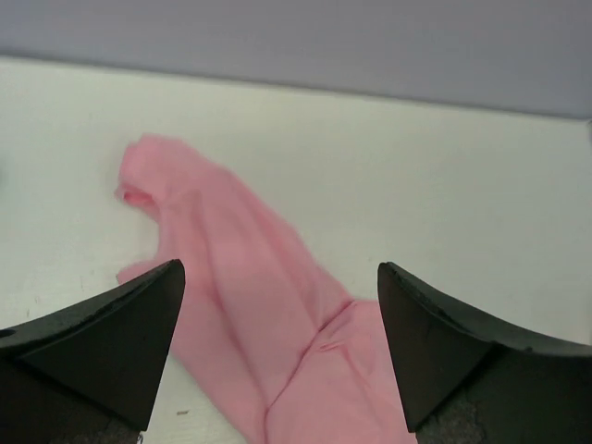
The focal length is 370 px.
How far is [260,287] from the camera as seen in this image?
15.82 inches

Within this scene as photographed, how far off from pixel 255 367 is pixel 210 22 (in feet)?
1.106

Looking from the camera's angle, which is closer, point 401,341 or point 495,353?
point 495,353

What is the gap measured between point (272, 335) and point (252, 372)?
4.2 cm

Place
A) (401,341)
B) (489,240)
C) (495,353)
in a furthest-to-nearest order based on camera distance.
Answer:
(489,240)
(401,341)
(495,353)

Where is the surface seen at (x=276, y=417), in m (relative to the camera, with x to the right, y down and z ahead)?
(-0.019, 0.200, 0.378)

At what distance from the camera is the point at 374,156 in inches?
19.49

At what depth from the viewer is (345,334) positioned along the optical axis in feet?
1.387

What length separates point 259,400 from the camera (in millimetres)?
376

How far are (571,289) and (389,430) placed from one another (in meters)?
0.385

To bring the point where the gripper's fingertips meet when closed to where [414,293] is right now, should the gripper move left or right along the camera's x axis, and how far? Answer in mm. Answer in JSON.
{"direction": "right", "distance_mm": 40}

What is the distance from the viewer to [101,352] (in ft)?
0.280

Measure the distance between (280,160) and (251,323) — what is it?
0.195m

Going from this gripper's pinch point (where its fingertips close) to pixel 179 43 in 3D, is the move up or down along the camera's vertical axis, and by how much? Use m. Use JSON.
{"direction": "up", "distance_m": 0.191}

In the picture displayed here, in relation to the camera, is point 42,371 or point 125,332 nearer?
point 42,371

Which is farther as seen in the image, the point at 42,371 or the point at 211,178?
the point at 211,178

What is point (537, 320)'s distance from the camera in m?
0.530

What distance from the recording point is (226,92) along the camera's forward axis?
0.435 m

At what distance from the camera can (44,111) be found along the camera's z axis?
365 mm

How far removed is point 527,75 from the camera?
0.473 meters

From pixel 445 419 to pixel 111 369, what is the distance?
0.267ft

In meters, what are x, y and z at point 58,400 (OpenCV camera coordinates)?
(-0.046, 0.034, 0.071)

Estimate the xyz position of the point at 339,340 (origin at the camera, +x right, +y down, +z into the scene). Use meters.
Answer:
(0.053, 0.132, 0.419)

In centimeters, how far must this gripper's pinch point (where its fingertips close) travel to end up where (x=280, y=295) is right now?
26.5

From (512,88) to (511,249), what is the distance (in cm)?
23.2

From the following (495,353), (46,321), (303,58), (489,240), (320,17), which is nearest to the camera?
(495,353)

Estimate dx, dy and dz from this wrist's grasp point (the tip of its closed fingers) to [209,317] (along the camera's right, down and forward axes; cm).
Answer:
(-8.3, 7.8, 22.8)
